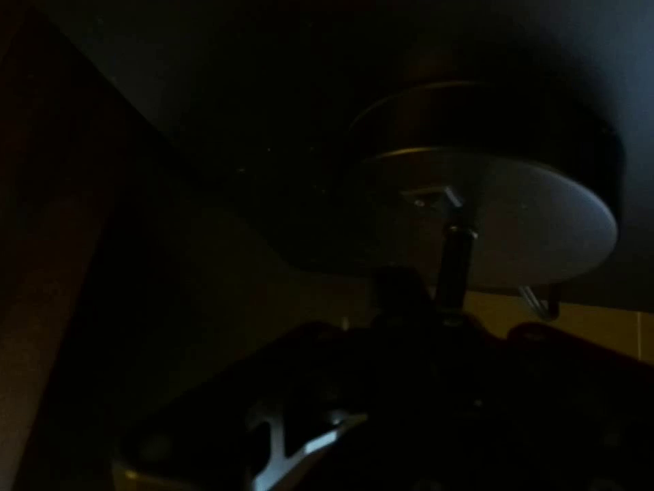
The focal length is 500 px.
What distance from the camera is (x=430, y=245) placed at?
0.240 metres

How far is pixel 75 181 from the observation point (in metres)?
0.371

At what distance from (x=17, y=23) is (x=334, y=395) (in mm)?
355

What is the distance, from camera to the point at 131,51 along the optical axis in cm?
21.5

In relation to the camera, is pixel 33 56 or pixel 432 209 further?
pixel 33 56

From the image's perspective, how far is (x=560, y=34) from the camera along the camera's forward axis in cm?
15.7

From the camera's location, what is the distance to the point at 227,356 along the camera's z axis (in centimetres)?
51.0

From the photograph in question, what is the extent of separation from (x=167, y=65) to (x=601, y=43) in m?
0.166

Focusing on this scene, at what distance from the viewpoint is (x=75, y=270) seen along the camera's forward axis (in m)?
0.377

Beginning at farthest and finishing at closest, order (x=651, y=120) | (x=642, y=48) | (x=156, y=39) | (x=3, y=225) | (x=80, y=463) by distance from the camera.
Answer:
(x=80, y=463) > (x=3, y=225) > (x=156, y=39) > (x=651, y=120) > (x=642, y=48)

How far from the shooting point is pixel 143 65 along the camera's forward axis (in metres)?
0.222

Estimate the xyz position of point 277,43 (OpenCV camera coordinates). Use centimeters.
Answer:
(-1.9, -7.6, 18.9)

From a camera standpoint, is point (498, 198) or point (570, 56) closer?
point (570, 56)

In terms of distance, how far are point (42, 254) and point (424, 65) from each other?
0.997ft

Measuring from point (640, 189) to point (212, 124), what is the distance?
0.645ft

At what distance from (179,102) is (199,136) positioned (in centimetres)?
2.7

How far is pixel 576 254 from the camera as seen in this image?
8.30 inches

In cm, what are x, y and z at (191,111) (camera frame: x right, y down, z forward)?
(-6.8, -6.7, 24.7)

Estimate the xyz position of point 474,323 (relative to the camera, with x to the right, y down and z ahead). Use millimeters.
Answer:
(38, 20, 131)

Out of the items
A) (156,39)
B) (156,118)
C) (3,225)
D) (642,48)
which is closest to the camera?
(642,48)

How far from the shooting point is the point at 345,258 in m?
0.382

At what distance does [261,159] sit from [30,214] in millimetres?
187

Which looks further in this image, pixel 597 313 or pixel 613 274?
pixel 597 313
